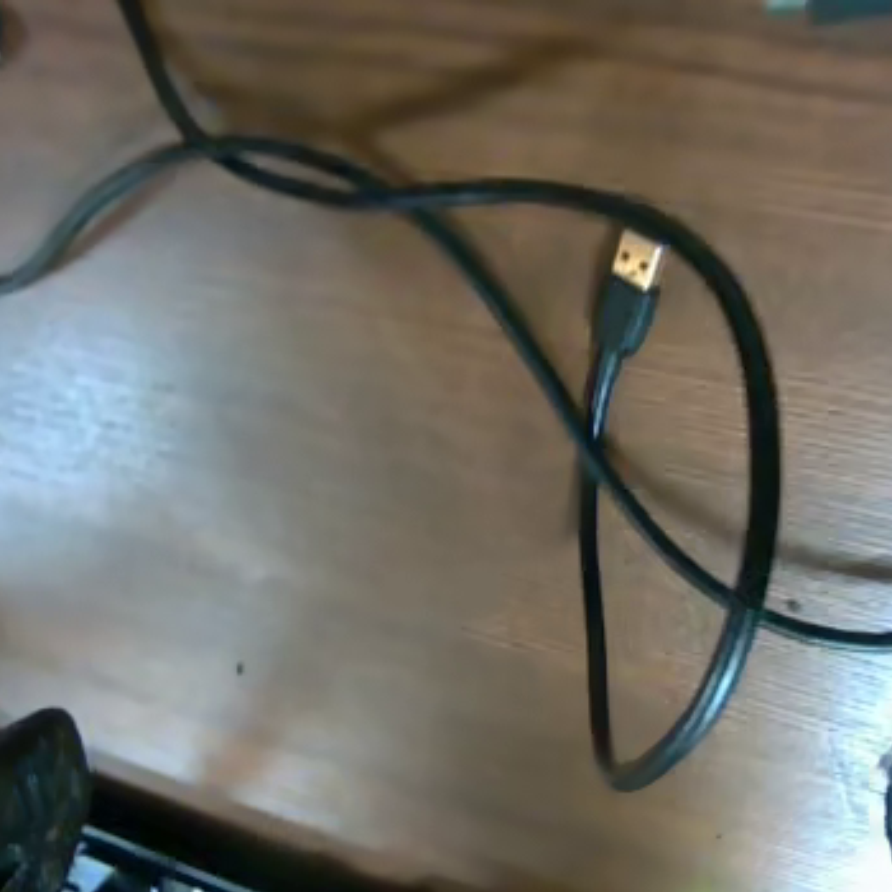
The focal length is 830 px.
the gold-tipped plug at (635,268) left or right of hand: right
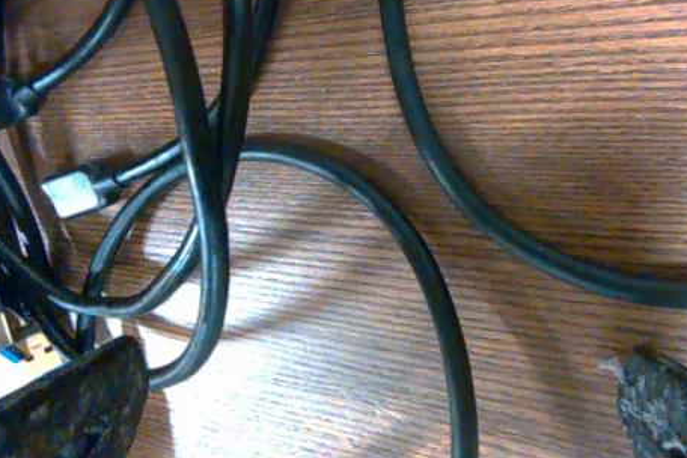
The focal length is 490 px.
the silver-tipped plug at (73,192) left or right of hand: left
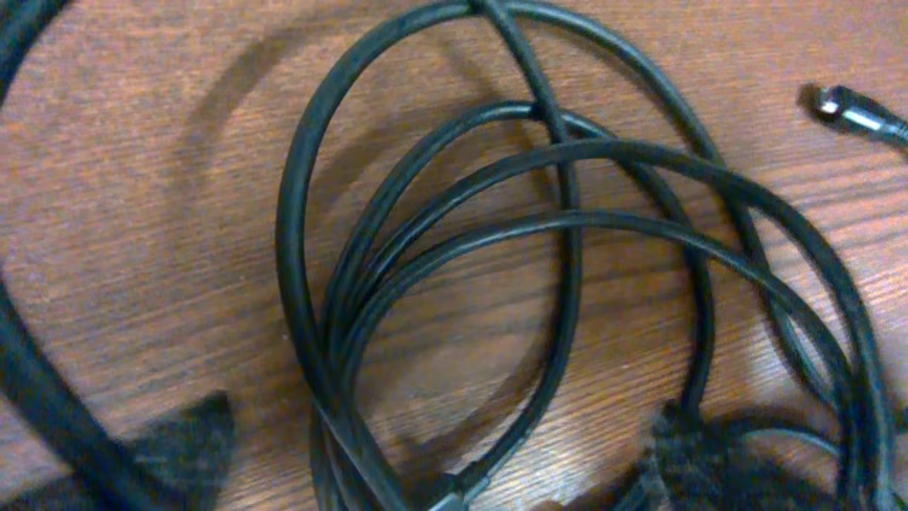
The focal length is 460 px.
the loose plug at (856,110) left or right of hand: right
